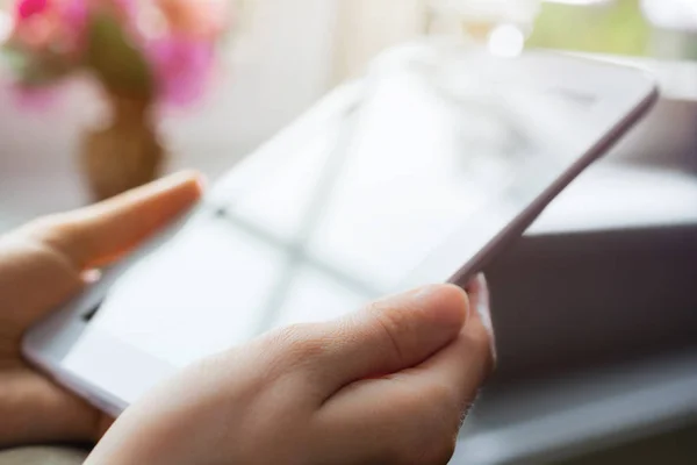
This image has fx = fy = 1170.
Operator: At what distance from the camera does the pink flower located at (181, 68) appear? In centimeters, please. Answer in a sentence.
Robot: The depth of the pink flower located at (181, 68) is 152.7 cm.
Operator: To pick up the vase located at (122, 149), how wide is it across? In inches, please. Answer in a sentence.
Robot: The real-world width of the vase located at (122, 149) is close to 4.4 in.
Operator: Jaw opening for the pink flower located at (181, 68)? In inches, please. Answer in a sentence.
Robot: Width-wise, the pink flower located at (181, 68) comes in at 3.4 in.
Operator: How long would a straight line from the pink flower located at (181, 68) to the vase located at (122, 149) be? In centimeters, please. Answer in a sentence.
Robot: In the real scene, the pink flower located at (181, 68) and the vase located at (122, 149) are separated by 13.2 cm, point to point.
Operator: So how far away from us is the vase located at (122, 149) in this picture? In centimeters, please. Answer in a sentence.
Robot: The vase located at (122, 149) appears at a camera distance of 153.5 cm.
